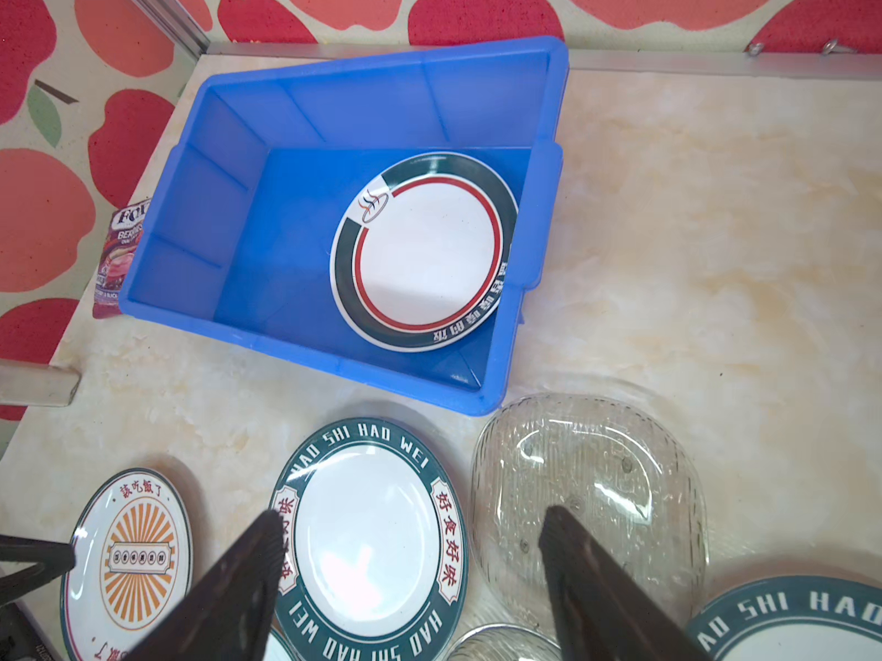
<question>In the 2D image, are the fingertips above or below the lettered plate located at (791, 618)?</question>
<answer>Above</answer>
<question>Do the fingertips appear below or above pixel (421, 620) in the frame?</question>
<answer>Above</answer>
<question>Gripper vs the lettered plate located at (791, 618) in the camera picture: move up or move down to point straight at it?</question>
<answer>Down</answer>
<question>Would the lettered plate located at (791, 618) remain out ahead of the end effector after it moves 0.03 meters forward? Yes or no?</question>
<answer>Yes</answer>
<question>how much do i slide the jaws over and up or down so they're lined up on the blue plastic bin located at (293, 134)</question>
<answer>0.130 meters left and 0.072 meters up</answer>
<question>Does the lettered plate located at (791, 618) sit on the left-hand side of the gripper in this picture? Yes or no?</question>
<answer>No</answer>
